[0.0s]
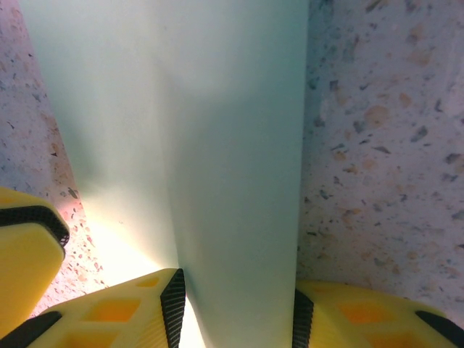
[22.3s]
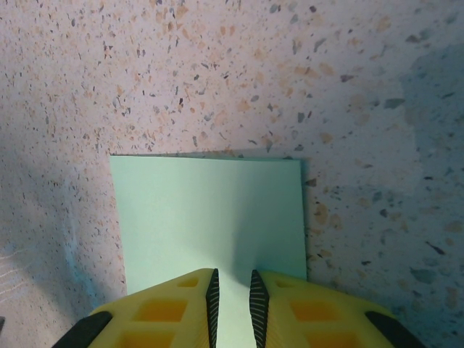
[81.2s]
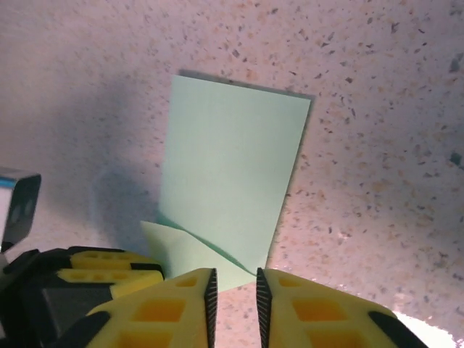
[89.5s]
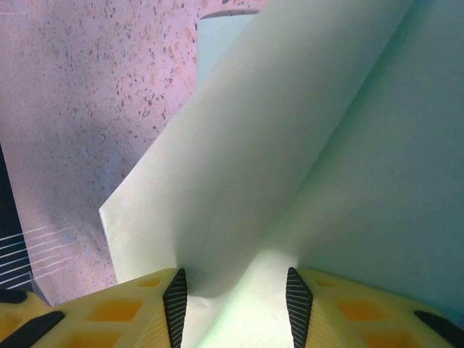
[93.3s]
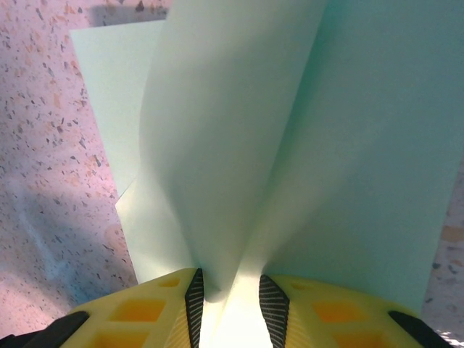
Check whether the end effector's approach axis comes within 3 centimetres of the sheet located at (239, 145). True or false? false
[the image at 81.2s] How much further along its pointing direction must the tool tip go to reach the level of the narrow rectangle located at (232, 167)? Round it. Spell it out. eight centimetres
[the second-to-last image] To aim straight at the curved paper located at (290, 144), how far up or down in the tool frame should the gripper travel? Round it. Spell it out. up four centimetres
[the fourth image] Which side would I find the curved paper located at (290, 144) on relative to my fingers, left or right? right
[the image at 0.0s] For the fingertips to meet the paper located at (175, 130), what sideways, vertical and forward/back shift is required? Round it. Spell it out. left two centimetres, up five centimetres and forward one centimetre
